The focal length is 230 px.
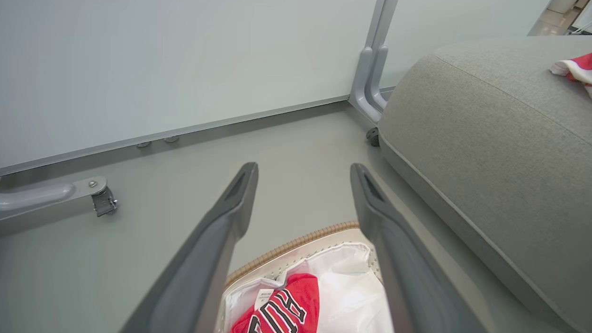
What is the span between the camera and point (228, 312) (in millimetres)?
296

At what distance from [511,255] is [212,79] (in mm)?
682

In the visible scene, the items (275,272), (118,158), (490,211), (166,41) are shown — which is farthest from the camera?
(118,158)

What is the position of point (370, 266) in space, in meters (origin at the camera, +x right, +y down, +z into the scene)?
(0.131, 0.176, 0.412)

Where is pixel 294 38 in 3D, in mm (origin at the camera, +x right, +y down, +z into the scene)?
(-2, -315, 557)

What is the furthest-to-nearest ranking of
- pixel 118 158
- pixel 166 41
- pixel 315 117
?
pixel 315 117 > pixel 118 158 > pixel 166 41

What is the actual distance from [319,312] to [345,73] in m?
0.632

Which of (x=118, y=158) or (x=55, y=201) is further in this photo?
(x=118, y=158)

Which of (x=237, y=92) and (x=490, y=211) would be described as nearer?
(x=490, y=211)

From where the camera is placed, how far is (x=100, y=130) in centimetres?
50.3

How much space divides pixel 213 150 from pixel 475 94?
610 millimetres

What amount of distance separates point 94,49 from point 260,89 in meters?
0.346

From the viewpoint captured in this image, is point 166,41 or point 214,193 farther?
point 214,193

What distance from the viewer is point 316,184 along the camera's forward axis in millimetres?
610

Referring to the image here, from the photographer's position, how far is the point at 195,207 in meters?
0.534

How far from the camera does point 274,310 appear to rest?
0.982ft

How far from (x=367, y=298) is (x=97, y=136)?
644mm

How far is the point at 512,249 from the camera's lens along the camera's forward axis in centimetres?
37.5

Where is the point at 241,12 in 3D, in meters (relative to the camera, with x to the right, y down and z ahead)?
(-0.113, -0.320, 0.464)

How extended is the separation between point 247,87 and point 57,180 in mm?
513

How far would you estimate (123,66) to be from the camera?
0.438m

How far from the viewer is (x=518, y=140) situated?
1.097 feet

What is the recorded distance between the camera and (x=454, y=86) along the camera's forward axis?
0.405 metres
